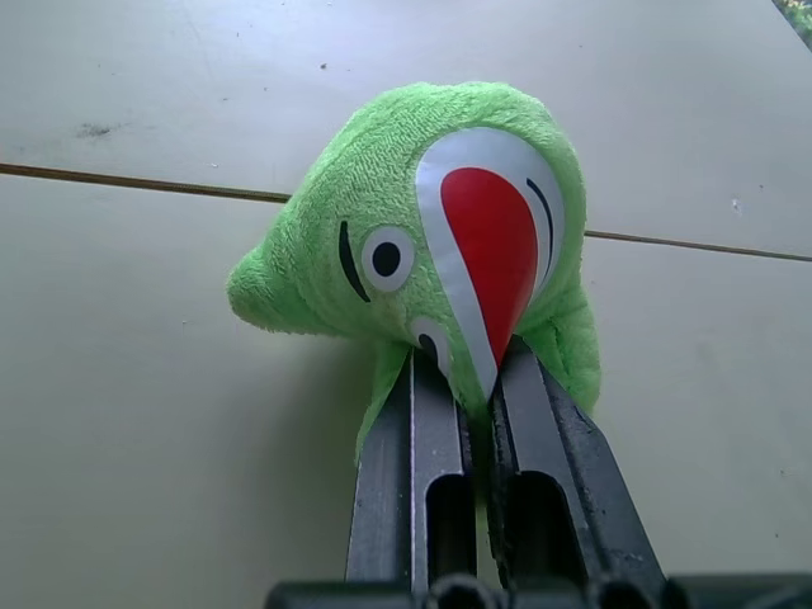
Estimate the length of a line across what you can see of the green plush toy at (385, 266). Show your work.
True span ≈ 7.0 cm
Opposite edges: (229, 292), (581, 235)
Span in pixels = √((581 − 229)² + (292 − 235)²) = 357 px
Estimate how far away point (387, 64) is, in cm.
18.9
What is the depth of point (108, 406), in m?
0.11
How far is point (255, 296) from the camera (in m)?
0.10
